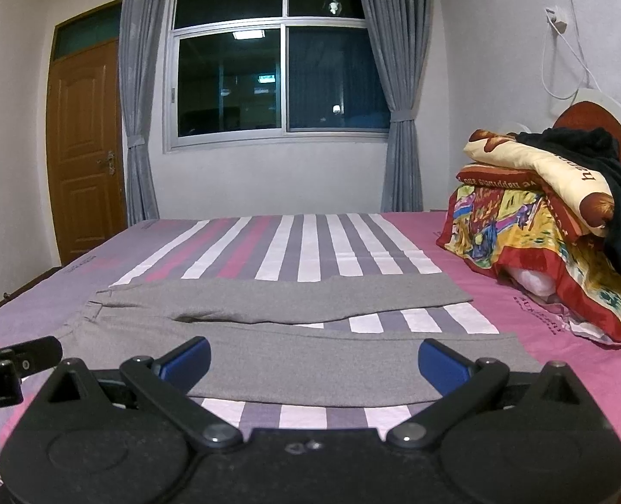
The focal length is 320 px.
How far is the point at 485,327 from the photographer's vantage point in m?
0.506

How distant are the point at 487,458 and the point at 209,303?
0.627 metres

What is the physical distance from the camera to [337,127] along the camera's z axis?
2.149m

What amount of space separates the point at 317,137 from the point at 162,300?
1784 millimetres

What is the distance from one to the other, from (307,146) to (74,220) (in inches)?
78.79

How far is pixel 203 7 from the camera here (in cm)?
181.1

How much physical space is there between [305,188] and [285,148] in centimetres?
31.6

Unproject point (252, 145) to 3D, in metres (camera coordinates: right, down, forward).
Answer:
(-0.407, -0.748, 2.112)

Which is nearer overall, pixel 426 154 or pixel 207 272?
pixel 207 272

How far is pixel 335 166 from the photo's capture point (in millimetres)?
2176

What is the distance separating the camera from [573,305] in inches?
19.61

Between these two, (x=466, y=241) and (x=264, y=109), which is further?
(x=264, y=109)

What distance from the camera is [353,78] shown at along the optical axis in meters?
2.050

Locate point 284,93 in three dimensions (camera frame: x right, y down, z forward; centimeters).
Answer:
(-19.1, -112.9, 206.6)

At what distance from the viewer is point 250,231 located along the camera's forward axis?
1.224m

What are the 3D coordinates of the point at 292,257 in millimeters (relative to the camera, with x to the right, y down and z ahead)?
(-52, 16, 898)

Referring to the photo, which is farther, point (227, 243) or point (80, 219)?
point (80, 219)

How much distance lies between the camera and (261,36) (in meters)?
1.931

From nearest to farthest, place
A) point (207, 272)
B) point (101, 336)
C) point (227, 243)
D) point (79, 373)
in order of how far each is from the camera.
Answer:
point (79, 373)
point (101, 336)
point (207, 272)
point (227, 243)

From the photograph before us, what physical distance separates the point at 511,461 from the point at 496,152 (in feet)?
3.037

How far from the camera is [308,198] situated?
2.220 metres

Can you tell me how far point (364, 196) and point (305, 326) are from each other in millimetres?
1823

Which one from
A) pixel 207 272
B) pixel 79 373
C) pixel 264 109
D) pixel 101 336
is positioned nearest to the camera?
pixel 79 373
